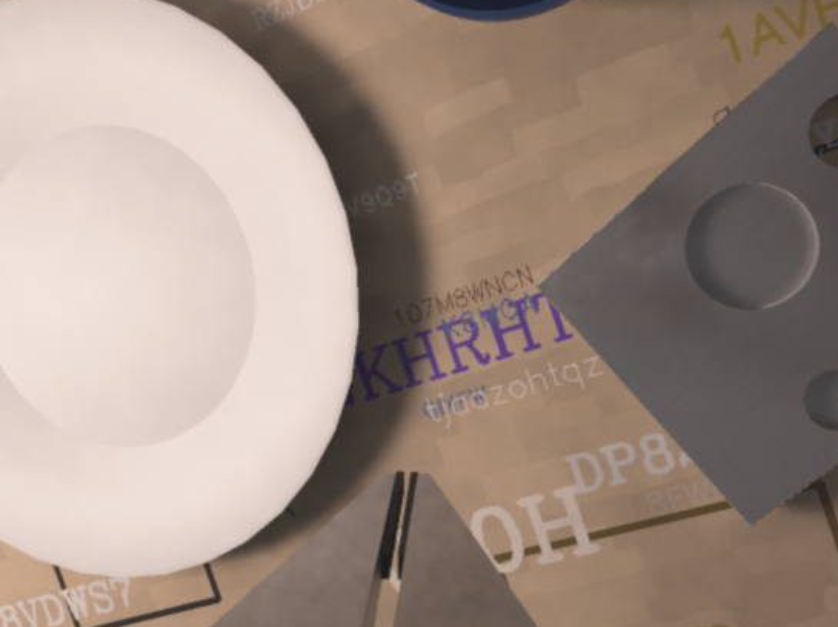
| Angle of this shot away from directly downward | 20 deg |
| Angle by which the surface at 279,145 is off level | 19 deg |
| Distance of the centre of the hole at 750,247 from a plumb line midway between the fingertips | 8.0 centimeters |
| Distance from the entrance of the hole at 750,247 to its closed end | 0.5 centimeters |
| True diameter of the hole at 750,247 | 4.4 centimeters |
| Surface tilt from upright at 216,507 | 71 deg |
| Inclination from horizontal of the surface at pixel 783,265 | 0 deg |
